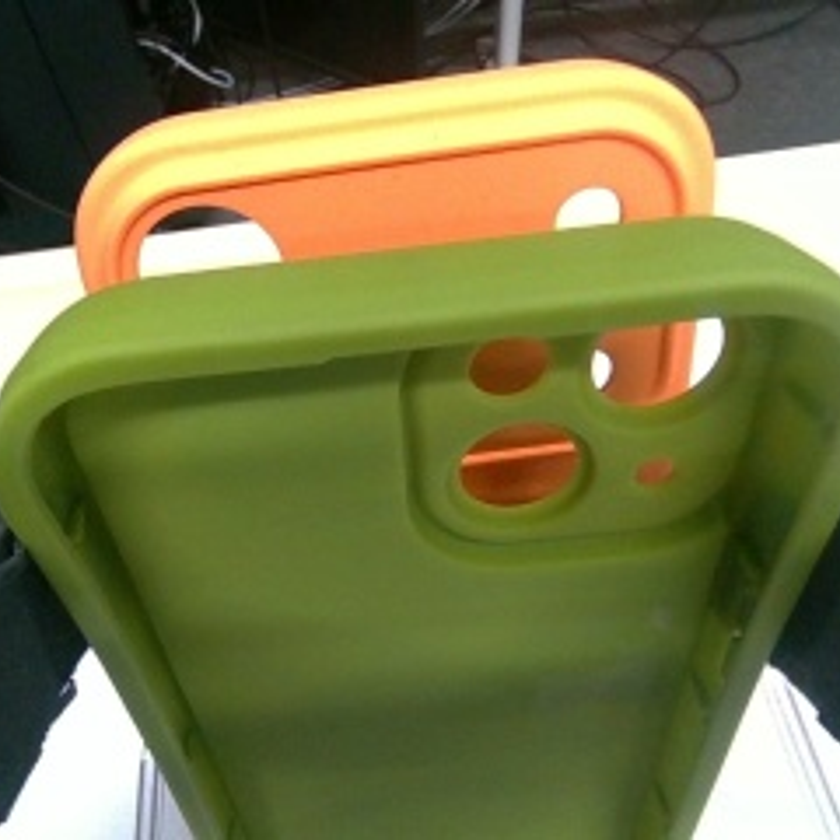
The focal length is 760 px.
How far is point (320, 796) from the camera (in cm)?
10.2
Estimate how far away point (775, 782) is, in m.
0.170
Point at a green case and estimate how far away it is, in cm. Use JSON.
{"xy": [425, 656], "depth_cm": 8.5}
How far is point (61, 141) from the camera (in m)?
1.103
